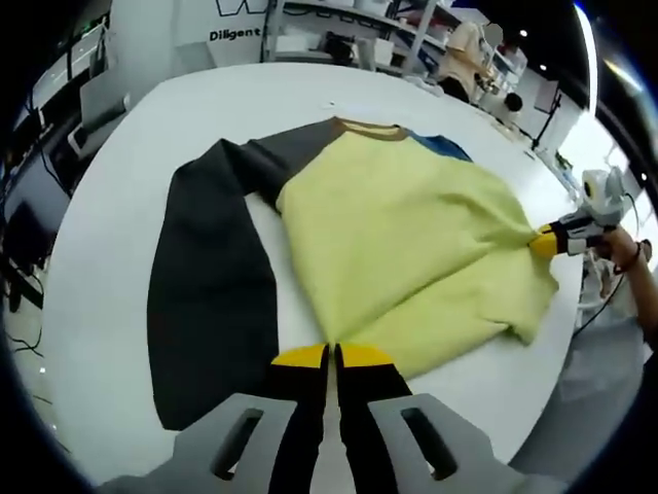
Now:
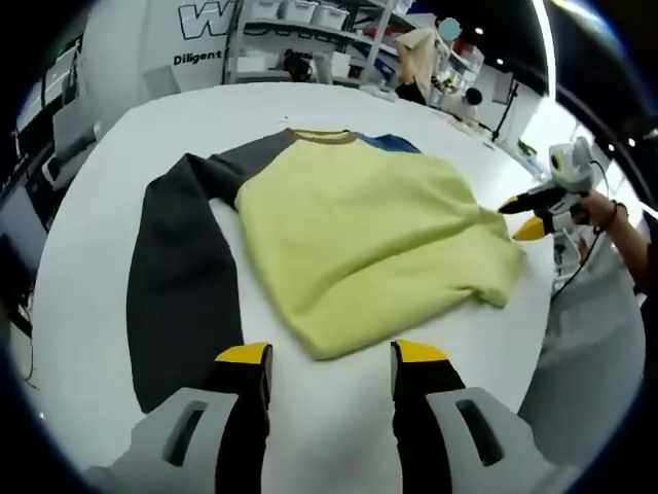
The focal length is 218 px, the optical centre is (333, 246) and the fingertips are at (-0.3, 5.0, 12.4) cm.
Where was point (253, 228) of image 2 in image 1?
[298, 233]
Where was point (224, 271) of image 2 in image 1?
[261, 283]
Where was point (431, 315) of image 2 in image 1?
[466, 348]
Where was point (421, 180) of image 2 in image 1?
[473, 192]
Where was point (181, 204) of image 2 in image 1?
[213, 197]
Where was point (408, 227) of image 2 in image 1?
[457, 244]
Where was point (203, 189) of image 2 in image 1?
[238, 182]
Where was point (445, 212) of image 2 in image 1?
[495, 231]
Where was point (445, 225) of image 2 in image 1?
[492, 246]
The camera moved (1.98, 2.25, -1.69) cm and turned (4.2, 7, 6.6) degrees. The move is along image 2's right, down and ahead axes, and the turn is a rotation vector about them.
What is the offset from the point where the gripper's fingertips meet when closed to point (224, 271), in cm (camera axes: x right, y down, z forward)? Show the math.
In image 1: (261, 283)
Lens distortion: small
Corrected for the turn = (261, 283) rotated by (-4.2, -7, -6.6) degrees = (235, 312)
Shift in y = 312 - 271 = 41 px
Pixels from centre = 312 - 246 = 66 px
Depth = (focal length * move down - pixels from centre * move ahead) / shift = (218 * 2.25 - 66 * (-1.69)) / 41 = (490.5 - (-111.54)) / 41 = 602.04 / 41 = 14.7 cm
Right of the camera ~ -8.1 cm
Down from the camera ~ 1.8 cm
Offset = (right, down, depth) - fingertips = (-8.1, 1.8, 14.7) - (-0.3, 5.0, 12.4) = (-7.8, -3.2, 2.3) cm
Between the fingers? no
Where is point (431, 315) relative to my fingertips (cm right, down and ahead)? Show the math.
In image 1: (466, 348)
Lens distortion: too large to triangulate
Estimated depth ~ 16.1 cm
Right of the camera ~ 8.1 cm
Down from the camera ~ 5.7 cm
Offset = (right, down, depth) - fingertips = (8.1, 5.7, 16.1) - (-0.3, 5.0, 12.4) = (8.4, 0.7, 3.7) cm
Between the fingers? no
